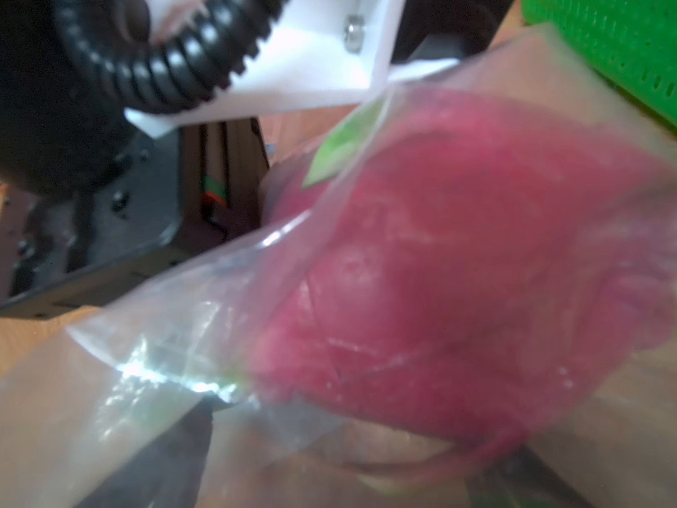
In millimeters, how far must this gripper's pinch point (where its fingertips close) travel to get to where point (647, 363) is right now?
107

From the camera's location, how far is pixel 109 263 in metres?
0.06

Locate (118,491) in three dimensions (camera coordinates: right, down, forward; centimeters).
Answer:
(-4.7, 4.7, 6.1)

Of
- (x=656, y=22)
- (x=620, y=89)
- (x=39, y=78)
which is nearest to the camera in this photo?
(x=39, y=78)

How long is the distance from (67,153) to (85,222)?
1.6cm

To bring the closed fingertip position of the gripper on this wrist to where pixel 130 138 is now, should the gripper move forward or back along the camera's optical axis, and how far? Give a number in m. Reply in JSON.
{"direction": "back", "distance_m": 0.025}

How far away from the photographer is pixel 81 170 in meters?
0.07

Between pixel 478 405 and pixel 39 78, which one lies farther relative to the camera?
pixel 478 405

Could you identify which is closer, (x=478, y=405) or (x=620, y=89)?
(x=478, y=405)

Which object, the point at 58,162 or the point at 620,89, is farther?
the point at 620,89

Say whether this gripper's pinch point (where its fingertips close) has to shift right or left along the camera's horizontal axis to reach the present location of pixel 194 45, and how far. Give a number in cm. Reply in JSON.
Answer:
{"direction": "left", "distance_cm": 2.5}

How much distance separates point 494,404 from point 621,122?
6.58 inches

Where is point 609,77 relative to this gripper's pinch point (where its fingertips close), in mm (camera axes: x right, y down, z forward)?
(152, -140, 62)

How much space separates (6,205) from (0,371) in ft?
0.52

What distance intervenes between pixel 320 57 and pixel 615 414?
135 mm

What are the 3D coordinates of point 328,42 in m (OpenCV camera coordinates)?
(-0.002, -0.048, 0.069)

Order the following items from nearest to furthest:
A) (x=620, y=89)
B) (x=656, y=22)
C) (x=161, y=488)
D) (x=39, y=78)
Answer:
(x=39, y=78) → (x=161, y=488) → (x=656, y=22) → (x=620, y=89)

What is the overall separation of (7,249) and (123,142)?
0.04 m

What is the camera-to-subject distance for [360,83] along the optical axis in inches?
2.69

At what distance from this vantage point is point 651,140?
5.65 inches

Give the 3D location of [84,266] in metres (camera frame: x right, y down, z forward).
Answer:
(-0.060, 0.003, 0.067)

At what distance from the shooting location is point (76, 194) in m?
0.07

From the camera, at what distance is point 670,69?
0.12m

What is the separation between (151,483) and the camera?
0.07m

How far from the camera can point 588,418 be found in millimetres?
95

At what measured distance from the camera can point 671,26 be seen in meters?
0.12

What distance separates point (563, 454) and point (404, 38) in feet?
0.40
